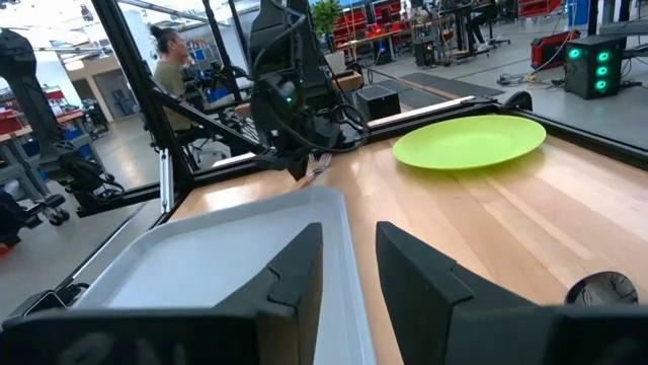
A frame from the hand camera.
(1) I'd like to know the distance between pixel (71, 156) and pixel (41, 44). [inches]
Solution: 200.2 in
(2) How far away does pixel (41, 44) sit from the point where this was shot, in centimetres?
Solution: 433.4 cm
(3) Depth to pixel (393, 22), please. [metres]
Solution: 5.031 m
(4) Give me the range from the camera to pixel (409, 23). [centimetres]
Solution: 501.0 cm
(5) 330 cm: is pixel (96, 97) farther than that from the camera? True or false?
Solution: True
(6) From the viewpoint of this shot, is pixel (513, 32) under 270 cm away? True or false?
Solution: False
